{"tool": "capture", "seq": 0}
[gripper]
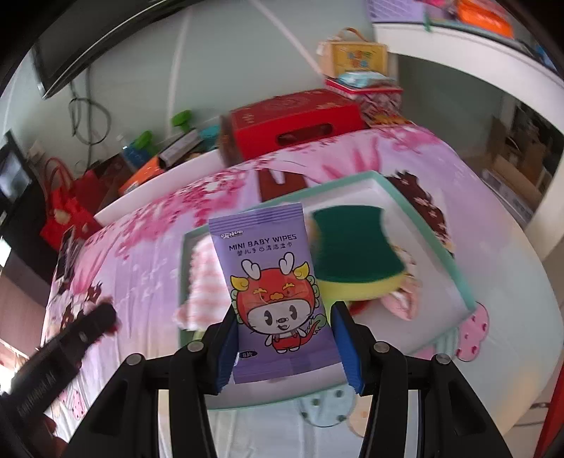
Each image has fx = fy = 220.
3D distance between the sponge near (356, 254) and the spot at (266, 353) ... 0.107 m.
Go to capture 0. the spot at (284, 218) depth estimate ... 0.125 m.
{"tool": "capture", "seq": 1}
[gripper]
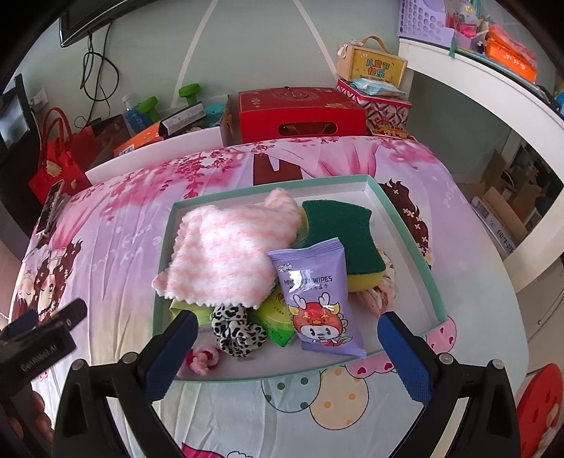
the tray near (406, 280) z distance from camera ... 0.223 m.
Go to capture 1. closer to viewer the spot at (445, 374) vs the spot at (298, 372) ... The spot at (445, 374).
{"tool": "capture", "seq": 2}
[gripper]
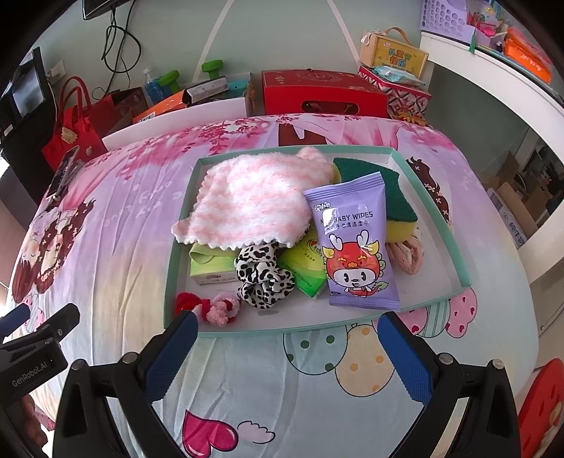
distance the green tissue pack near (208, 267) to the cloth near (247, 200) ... 0.069 m.
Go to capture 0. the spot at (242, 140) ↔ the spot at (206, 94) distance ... 0.303 m.
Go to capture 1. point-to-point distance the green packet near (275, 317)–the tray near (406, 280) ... 0.157 m.
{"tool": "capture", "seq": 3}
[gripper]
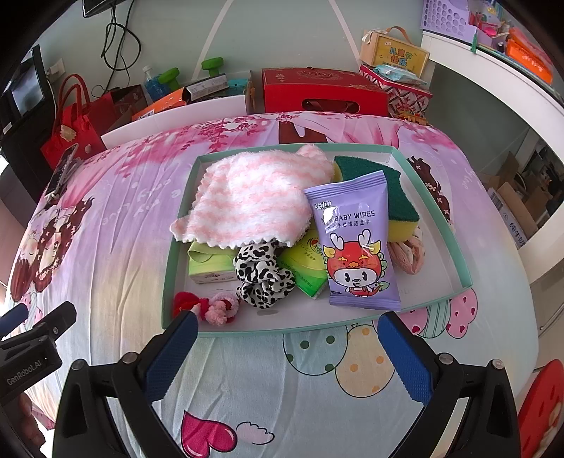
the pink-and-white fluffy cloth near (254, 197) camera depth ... 0.181 m.
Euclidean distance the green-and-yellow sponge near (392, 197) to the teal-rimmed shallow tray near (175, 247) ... 0.205 m.
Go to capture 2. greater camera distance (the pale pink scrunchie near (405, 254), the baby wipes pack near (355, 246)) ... The pale pink scrunchie.
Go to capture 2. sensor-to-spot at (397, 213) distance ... 0.155 m.
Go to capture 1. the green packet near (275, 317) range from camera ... 0.182 m.
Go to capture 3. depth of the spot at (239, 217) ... 0.186 m.
